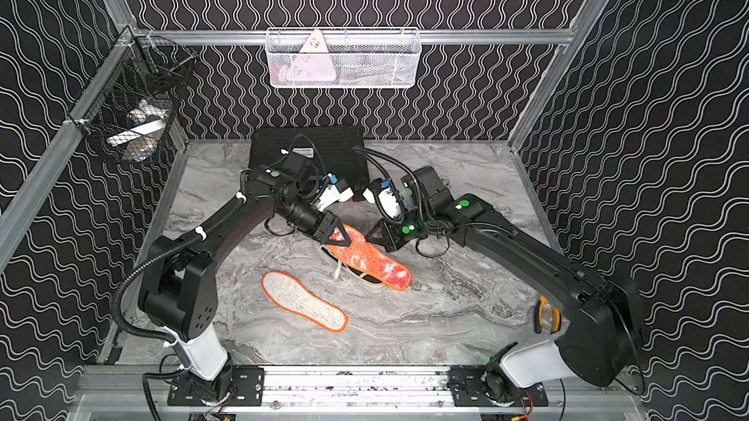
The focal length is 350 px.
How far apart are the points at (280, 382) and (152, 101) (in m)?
0.758
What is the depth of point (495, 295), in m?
0.889
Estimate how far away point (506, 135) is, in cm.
125.3
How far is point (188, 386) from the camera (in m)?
0.757
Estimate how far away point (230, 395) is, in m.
0.740
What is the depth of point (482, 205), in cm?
59.0
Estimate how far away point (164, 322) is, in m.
0.481
